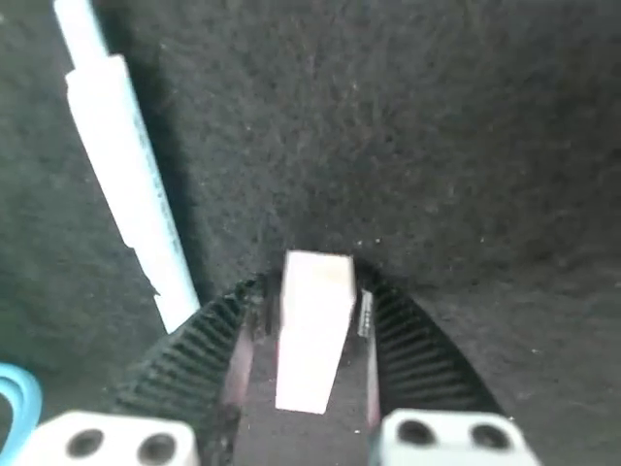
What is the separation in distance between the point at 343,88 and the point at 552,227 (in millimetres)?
59

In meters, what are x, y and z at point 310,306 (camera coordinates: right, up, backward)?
(0.001, -0.020, -0.113)

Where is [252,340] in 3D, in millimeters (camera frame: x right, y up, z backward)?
(-14, -30, -115)

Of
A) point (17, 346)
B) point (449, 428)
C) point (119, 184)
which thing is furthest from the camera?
point (17, 346)

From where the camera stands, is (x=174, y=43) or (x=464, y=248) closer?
(x=174, y=43)

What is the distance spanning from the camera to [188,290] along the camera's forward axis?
0.128m

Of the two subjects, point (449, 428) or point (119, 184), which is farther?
point (119, 184)

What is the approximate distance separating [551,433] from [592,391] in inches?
1.23

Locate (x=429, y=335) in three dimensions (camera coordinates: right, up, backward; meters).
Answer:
(0.028, -0.025, -0.101)

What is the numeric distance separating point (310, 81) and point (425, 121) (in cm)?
2.5

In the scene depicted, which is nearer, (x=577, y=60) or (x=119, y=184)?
(x=577, y=60)

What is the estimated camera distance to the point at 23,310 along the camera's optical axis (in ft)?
0.509

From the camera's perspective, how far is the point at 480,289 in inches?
4.71

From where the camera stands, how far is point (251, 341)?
11.4 cm

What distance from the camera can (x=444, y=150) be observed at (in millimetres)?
94

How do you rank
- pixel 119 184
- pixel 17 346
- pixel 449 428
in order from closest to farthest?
1. pixel 449 428
2. pixel 119 184
3. pixel 17 346

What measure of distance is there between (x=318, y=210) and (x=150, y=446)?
0.061m

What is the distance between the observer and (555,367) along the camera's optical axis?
137 mm

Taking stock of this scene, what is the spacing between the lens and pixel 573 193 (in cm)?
9.6

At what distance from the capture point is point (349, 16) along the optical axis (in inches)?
3.10

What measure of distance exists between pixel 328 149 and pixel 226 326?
0.048 metres

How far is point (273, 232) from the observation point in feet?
0.379
